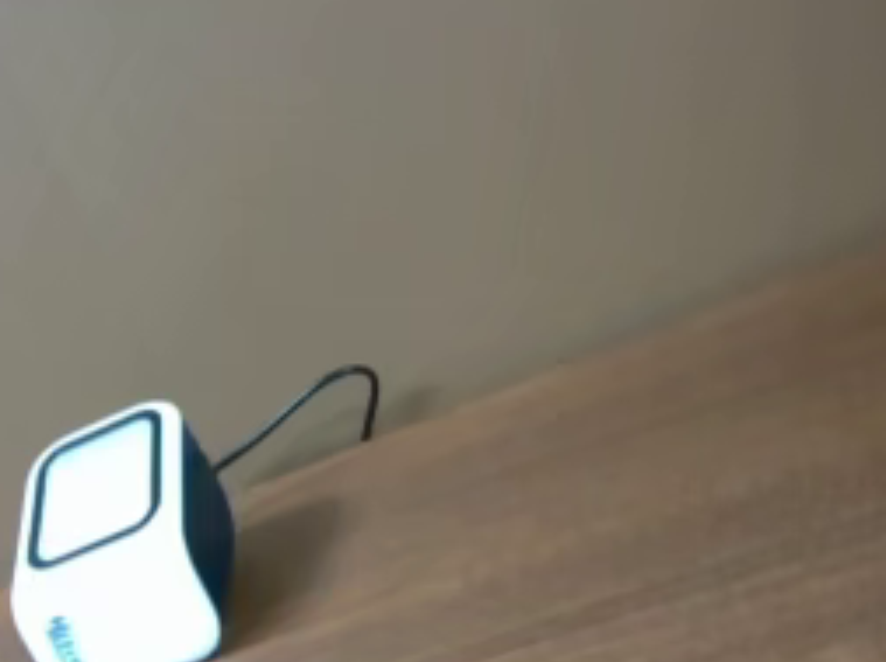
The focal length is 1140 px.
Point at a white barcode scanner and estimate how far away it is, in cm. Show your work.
Pixel: (131, 523)
Edge pixels: (11, 595), (230, 510)
Span in the image = sqrt((230 - 11)^2 + (595 - 510)^2) = 235 px
True span ≈ 10.8 cm
Depth = focal length * true span / span in the image = 1140 * 10.8 / 235 = 52.4 cm
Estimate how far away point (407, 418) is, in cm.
67.4
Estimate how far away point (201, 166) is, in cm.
60.7
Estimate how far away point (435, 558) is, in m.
0.508
